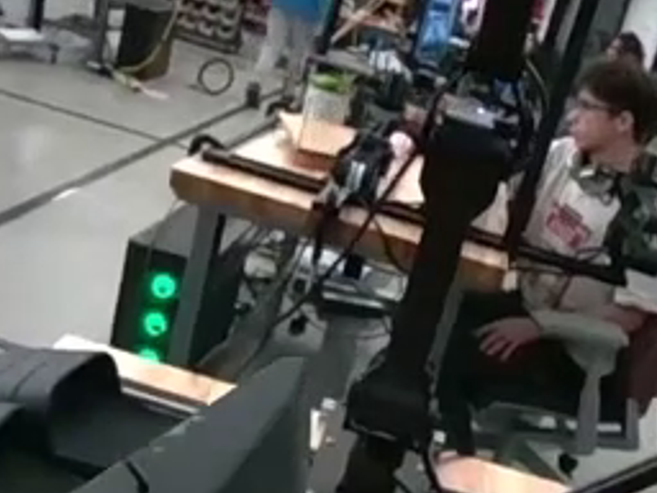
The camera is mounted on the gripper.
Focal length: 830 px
Pixel column 301, row 327 appears at a camera distance of 2.92 m.
Judging by eye, pixel column 103, row 406 is 0.62 m from the camera.
Going straight from pixel column 29, row 198 to pixel column 293, row 337 covers 1.74 m.
